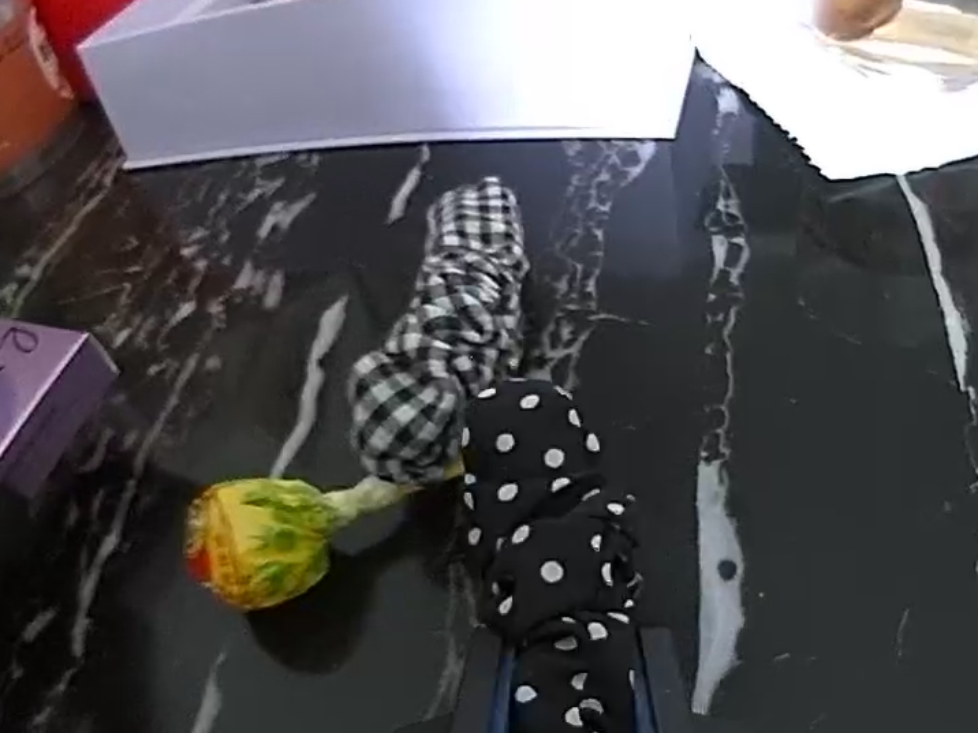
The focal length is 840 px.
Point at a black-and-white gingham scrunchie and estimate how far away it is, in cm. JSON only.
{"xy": [455, 340], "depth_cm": 15.8}
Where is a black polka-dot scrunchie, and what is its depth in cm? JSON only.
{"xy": [547, 531], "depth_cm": 12.4}
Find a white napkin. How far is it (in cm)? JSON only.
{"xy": [858, 118], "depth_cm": 24.0}
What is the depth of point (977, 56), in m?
0.235
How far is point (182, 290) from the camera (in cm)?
23.8
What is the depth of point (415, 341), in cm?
15.2
